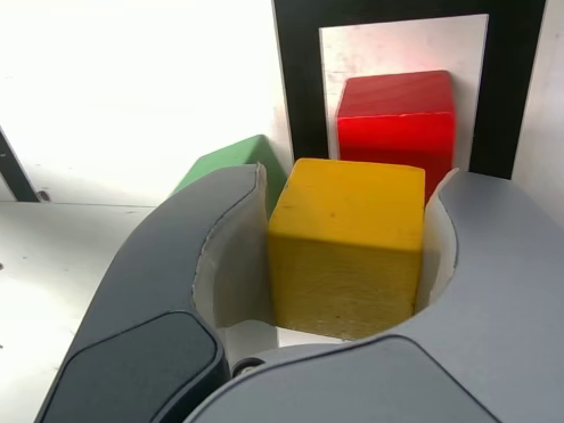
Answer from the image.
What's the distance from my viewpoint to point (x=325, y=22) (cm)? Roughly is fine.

about 18 centimeters

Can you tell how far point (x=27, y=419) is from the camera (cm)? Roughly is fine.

about 51 centimeters

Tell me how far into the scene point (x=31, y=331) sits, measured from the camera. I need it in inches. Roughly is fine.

about 15 inches

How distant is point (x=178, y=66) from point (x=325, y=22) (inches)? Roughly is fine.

about 3 inches

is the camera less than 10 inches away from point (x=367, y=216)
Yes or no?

yes

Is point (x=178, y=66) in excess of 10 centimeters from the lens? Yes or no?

yes

